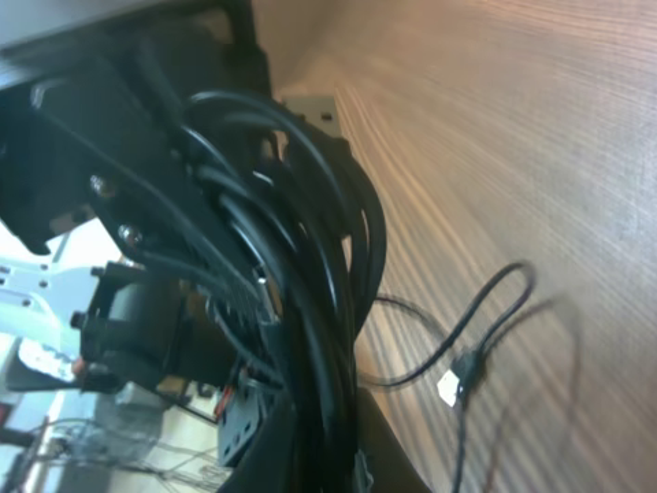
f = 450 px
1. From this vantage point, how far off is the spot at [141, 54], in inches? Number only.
4.6
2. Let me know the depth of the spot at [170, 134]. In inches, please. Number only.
4.4
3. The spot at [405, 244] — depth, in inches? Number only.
13.3
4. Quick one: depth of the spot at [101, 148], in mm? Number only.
106
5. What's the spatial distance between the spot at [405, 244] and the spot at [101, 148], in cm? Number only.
26.0
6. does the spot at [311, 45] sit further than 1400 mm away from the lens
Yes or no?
no
